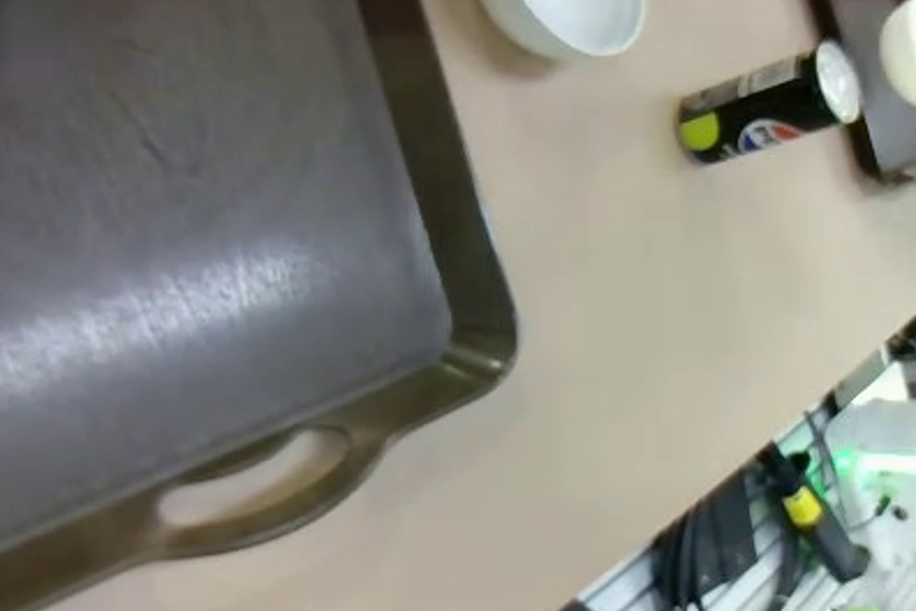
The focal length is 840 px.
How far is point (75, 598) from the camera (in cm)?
25.6
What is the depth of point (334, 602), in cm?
33.3
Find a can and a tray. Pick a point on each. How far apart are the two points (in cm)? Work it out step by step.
Can: pixel (806, 93), depth ≈ 48.0 cm
Tray: pixel (158, 225), depth ≈ 29.6 cm
Difference in the image plane ≈ 31.7 cm
Depth difference = 48.0 − 29.6 = 18.4 cm
Straight-line distance = √(difference in the image plane² + depth difference²) = √(31.7² + 18.4²) = 36.7 cm
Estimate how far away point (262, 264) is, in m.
0.328
